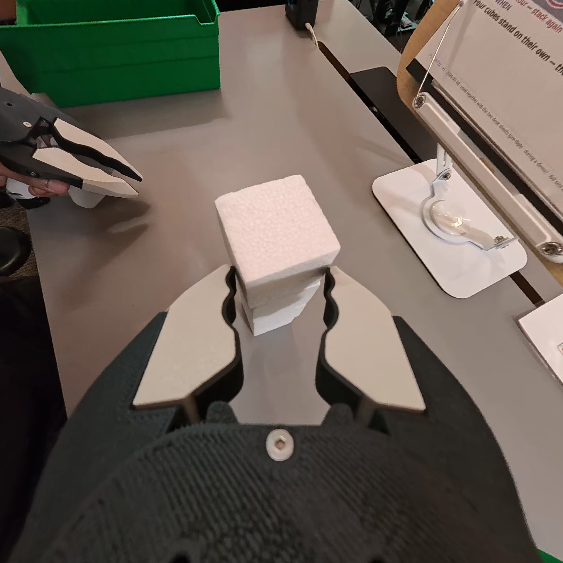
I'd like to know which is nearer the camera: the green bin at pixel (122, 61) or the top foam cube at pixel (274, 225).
The top foam cube, I think.
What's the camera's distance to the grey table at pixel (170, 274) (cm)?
Estimated at 30.3 cm.
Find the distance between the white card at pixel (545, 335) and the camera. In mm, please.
Maybe 321 mm.
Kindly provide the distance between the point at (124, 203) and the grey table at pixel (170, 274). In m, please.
About 0.132 m.
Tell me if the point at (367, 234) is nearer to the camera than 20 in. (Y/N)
Y
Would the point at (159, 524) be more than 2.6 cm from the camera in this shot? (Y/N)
Y
